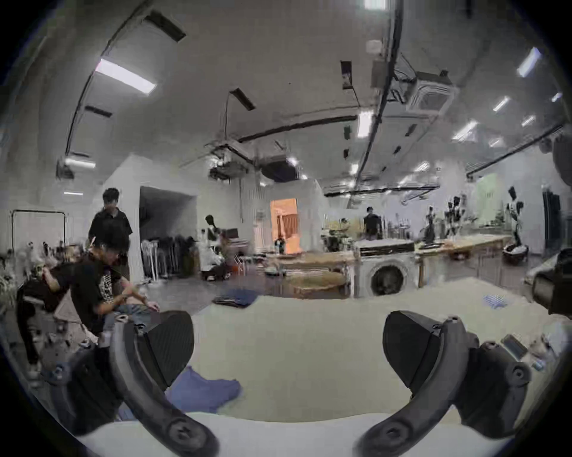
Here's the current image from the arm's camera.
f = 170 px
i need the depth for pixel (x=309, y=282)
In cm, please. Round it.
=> The depth of pixel (x=309, y=282) is 193cm.
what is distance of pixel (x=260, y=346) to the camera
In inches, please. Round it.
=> Pixel (x=260, y=346) has a depth from the camera of 24in.
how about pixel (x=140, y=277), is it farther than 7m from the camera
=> No
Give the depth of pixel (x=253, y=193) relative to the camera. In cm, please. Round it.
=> The camera is separated from pixel (x=253, y=193) by 659cm.
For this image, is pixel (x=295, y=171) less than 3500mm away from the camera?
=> No
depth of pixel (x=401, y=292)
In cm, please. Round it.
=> Pixel (x=401, y=292) appears at a camera distance of 95cm.
